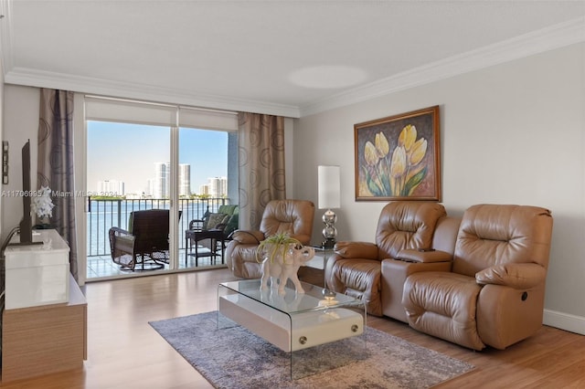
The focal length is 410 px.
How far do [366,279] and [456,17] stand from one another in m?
2.26

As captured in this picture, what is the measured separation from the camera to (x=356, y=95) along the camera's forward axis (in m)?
5.40

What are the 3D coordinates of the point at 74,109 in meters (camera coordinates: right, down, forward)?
(-2.63, -1.03, 4.96)

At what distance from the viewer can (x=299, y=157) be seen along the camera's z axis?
6625 millimetres

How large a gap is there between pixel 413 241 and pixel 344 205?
176cm

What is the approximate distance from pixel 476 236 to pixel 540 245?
54 centimetres

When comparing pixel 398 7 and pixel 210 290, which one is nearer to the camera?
pixel 398 7

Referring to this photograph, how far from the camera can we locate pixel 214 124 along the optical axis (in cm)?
606

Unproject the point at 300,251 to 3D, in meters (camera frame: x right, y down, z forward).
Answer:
(0.06, 0.42, 3.04)

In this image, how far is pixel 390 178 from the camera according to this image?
4.91 m

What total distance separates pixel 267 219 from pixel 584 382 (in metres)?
4.07

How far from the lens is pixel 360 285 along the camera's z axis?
147 inches

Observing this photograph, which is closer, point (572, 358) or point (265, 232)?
point (572, 358)

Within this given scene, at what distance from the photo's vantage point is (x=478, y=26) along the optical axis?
11.0ft

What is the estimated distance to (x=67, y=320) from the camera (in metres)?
2.61

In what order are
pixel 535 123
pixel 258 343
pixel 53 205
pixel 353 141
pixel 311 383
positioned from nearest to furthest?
pixel 311 383
pixel 258 343
pixel 535 123
pixel 53 205
pixel 353 141

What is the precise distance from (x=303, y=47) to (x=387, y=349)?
2.67 meters

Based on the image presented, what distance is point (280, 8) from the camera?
301cm

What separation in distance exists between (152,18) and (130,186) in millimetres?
2921

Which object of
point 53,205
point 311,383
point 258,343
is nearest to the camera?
point 311,383

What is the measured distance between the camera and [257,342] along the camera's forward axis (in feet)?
9.90

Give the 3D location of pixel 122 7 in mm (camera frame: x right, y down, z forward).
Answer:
(-1246, -1366, 3012)

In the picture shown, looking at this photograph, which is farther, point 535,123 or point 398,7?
point 535,123
